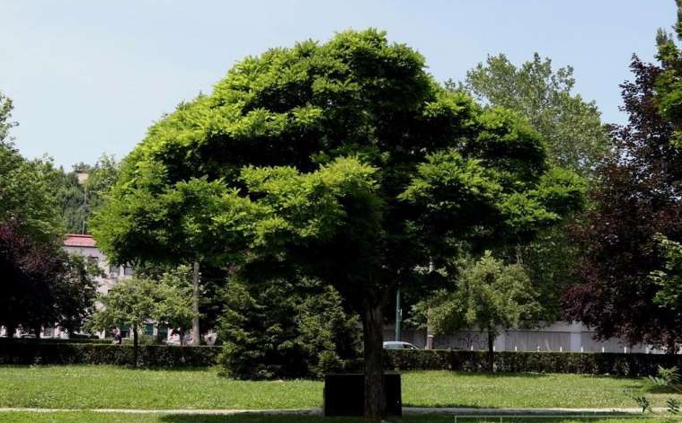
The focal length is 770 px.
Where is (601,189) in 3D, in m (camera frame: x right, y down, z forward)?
(9.35, -0.77, 27.66)

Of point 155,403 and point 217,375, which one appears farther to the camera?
point 217,375

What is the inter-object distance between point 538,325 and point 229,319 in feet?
75.3

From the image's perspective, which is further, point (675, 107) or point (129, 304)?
point (129, 304)

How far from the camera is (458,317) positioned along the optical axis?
1436 inches

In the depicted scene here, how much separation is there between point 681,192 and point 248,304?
15.8m

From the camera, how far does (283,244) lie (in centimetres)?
1265

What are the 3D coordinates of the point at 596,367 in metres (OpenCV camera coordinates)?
(11.82, 7.24, 35.61)

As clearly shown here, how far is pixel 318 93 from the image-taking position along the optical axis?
1407 centimetres

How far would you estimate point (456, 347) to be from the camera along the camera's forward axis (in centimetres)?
4663

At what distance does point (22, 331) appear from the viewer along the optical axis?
57.6 meters

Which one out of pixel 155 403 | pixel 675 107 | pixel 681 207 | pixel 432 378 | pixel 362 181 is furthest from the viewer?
pixel 432 378

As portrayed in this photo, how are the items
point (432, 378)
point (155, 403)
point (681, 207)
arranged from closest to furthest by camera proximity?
point (155, 403), point (681, 207), point (432, 378)

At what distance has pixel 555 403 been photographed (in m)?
20.3

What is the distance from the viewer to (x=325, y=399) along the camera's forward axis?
16637mm

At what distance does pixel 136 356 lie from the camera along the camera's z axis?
33.4 m

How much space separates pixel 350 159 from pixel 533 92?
1753 inches

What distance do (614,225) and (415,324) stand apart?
23.8 metres

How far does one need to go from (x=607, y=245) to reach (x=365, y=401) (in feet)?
46.9

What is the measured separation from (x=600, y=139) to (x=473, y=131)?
40696 mm

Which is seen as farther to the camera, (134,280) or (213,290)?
(213,290)

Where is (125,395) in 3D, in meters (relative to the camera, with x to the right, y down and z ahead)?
(-5.39, 4.60, 19.20)

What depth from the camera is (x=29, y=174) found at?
44.4 metres
